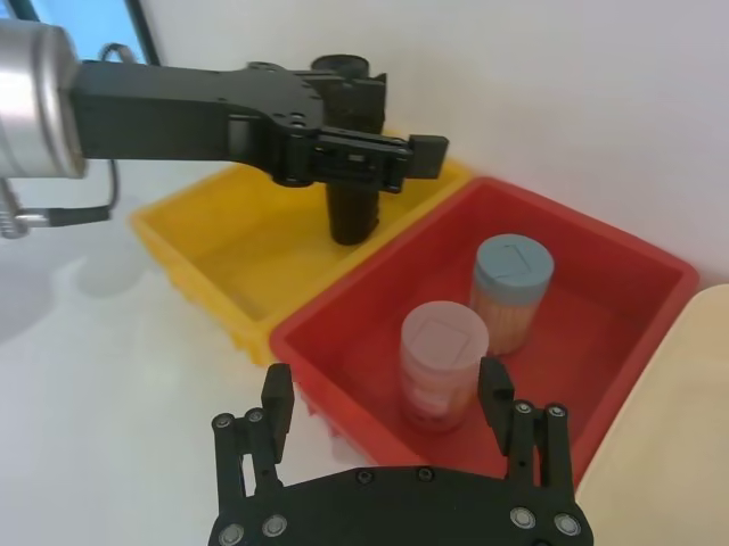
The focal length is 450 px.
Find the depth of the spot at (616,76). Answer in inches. Maybe 11.6 inches.
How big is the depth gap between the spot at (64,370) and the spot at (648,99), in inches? My estimate is 2.2 inches.
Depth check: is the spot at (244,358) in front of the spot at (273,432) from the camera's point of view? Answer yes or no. No
